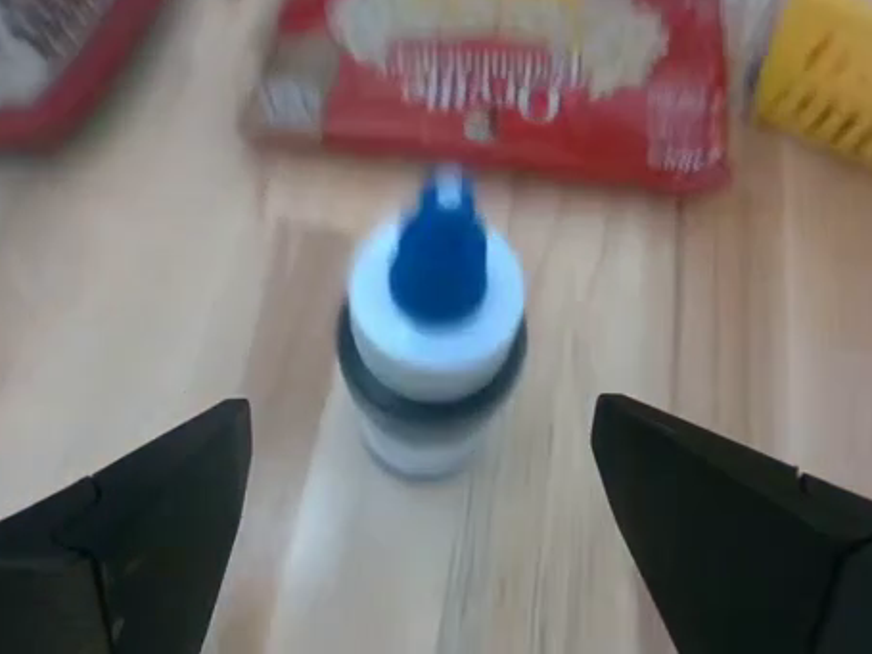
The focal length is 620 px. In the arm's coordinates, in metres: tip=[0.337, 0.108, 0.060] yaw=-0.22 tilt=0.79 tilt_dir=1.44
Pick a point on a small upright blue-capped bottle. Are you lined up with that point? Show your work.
Small upright blue-capped bottle: at (426, 348)
Where the gripper would land if it went straight down: (431, 423)
Error right in the image ≈ 0.000 m
Error up in the image ≈ 0.006 m
Image right, in the arm's axes = (cos(yaw), sin(yaw)) = (cos(-0.22), sin(-0.22)) = (0.976, -0.218)
Image up, in the arm's axes = (-sin(yaw), cos(yaw)) = (0.218, 0.976)
Move = error right · image right + error up · image up = 0.000 · (0.976, -0.218) + 0.006 · (0.218, 0.976) = (0.001, 0.006) m
Target = tip + move = (0.337, 0.108) + (0.001, 0.006) = (0.338, 0.114) m
Length of the move = √(0.001² + 0.006²) = 0.006 m
Lined up (within 0.02 m)? 0.006 < 0.02, so yes
